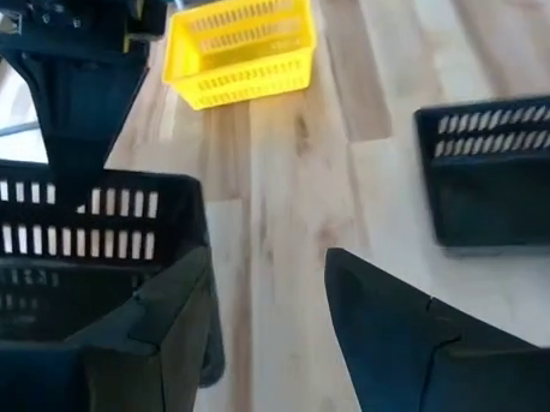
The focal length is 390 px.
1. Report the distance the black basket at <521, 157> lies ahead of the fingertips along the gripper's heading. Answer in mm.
Approximately 201 millimeters
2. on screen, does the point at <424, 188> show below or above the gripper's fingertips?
Above
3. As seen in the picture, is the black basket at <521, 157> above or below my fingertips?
Above
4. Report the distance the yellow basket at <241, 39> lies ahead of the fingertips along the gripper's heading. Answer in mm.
Approximately 403 millimeters
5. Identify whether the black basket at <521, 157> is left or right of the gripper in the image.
Right
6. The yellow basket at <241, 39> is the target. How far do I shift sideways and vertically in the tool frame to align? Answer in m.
0.010 meters left / 0.077 meters up
